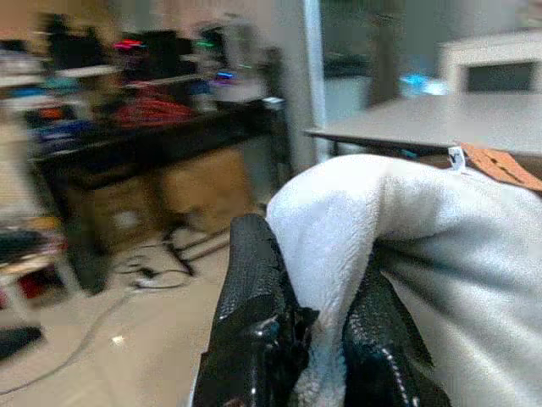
* **pixel 373,313 depth (from camera):** 2.4 inches
* **pixel 234,313 vs pixel 445,303 farther:** pixel 445,303
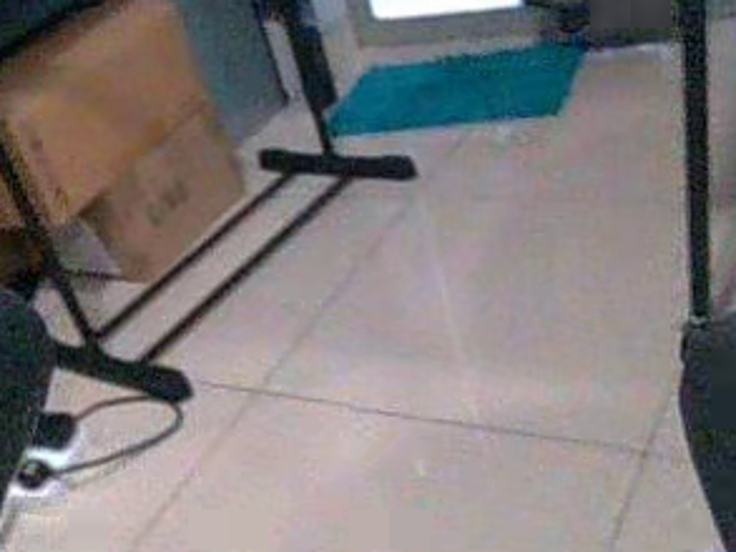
* **pixel 702,352 depth (from camera):** 4.0 inches
* **pixel 197,435 vs pixel 31,365 farther:** pixel 197,435
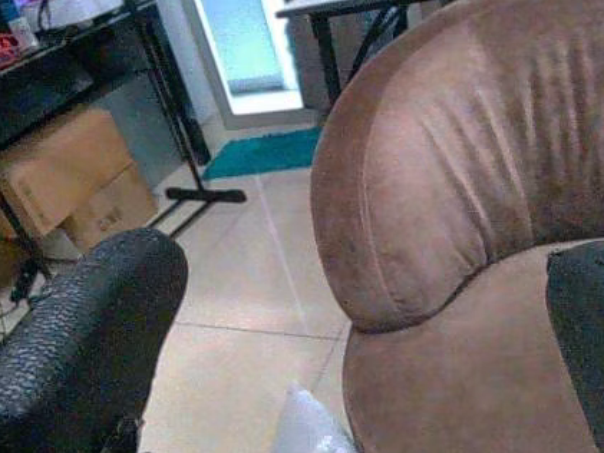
* **pixel 422,308 depth (from camera):** 31.1 inches
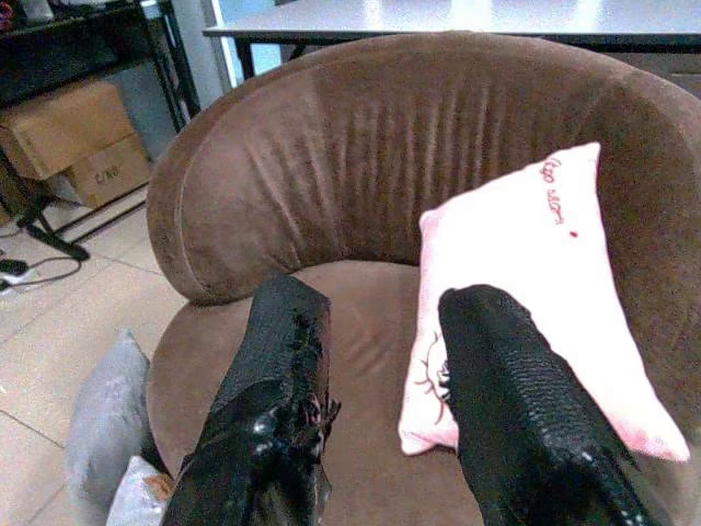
* **pixel 15,443 depth (from camera):** 41.5 inches
